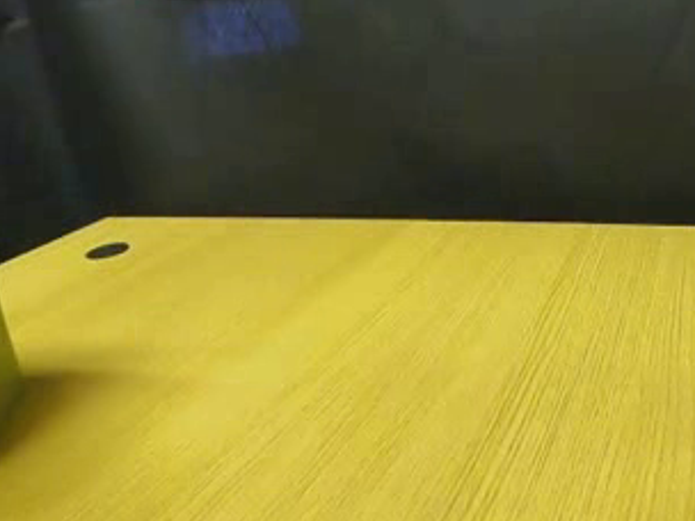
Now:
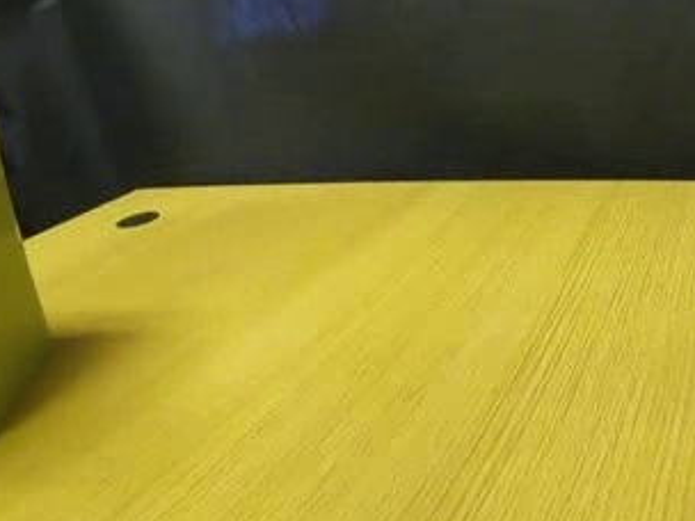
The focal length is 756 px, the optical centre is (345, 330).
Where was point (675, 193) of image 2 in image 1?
[646, 232]
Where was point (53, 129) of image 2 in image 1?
[24, 153]
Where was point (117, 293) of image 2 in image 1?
[89, 328]
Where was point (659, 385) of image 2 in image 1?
[636, 431]
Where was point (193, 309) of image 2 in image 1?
[167, 349]
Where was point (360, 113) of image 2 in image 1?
[332, 146]
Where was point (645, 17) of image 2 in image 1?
[621, 56]
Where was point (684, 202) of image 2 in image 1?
[655, 242]
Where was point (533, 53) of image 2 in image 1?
[508, 90]
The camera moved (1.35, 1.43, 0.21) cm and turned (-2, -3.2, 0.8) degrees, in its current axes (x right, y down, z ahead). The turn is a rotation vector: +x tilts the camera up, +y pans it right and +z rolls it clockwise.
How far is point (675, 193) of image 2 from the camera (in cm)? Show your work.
In image 1: (646, 232)
Lens distortion: too large to triangulate
Depth by eye: about 66.8 cm
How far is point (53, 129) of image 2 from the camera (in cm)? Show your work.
In image 1: (24, 153)
Lens distortion: too large to triangulate
Depth by eye: about 112.8 cm
